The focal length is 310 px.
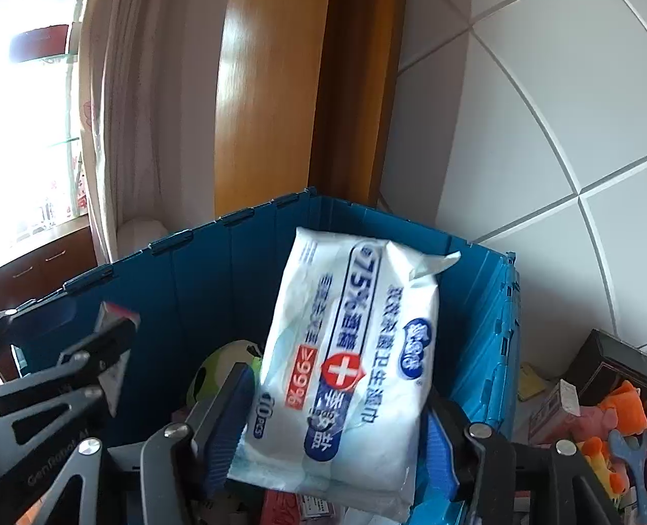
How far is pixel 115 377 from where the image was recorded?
0.430ft

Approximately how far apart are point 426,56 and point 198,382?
732 millimetres

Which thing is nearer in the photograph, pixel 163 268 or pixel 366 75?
pixel 163 268

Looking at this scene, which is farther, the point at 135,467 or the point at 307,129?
the point at 307,129

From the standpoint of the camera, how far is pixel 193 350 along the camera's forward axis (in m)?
0.415

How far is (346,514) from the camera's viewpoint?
188 mm

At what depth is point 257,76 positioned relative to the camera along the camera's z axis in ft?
1.994

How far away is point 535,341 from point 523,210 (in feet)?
1.051

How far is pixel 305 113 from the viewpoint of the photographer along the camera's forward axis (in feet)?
1.915

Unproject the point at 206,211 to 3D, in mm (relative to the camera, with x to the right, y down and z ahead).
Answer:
(-452, -204, 1139)

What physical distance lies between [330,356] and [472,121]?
64.2 cm

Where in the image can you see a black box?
(614,363)

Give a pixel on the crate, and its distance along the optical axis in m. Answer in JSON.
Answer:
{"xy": [174, 247], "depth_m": 0.357}

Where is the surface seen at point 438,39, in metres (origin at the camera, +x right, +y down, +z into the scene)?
(0.245, -0.494, 0.518)

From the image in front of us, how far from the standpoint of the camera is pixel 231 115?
2.252ft

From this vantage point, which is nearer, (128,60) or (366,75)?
(366,75)

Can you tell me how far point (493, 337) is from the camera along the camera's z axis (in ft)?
0.907

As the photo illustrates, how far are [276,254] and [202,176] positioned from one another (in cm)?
73.6

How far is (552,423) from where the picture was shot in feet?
1.315
